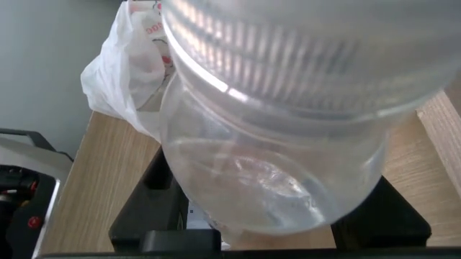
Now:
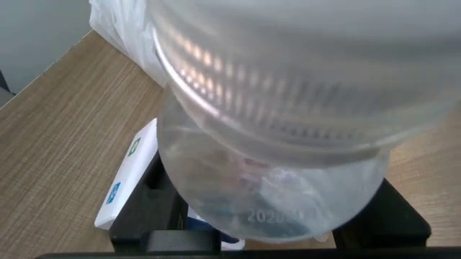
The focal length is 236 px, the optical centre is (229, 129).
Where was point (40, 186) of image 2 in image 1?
[102, 238]
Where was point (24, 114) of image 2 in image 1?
[75, 194]
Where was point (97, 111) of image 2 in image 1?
[118, 172]
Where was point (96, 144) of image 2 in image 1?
[126, 197]
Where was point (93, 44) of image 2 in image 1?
[98, 121]
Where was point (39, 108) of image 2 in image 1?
[82, 187]
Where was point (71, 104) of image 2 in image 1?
[100, 175]
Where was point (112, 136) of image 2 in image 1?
[134, 186]
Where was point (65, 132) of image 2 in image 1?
[104, 196]
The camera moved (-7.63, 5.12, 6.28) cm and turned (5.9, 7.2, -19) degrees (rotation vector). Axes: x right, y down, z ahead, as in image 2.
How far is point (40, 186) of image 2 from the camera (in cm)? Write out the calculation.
Match in image 1: (102, 238)
Lens distortion: small
With the camera's turn undone = (102, 238) rotated by (-5.9, -7.2, 19) degrees = (15, 220)
Disparity in y = 220 − 186 = 34 px
Pixels from centre = 220 − 129 = 91 px
Depth = (focal length × move down − pixels from centre × move ahead) ÷ disparity = (236 × 5.12 − 91 × 6.28) ÷ 34 = (1208.32 − 571.48) ÷ 34 = 636.84 ÷ 34 = 18.7 cm
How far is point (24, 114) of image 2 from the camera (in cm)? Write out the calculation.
Match in image 1: (75, 194)
Lens distortion: small
With the camera's turn undone = (75, 194) rotated by (-5.9, -7.2, 19) degrees = (5, 162)
Disparity in y = 162 − 114 = 48 px
Pixels from centre = 162 − 129 = 33 px
Depth = (focal length × move down − pixels from centre × move ahead) ÷ disparity = (236 × 5.12 − 33 × 6.28) ÷ 48 = (1208.32 − 207.24) ÷ 48 = 1001.08 ÷ 48 = 20.9 cm
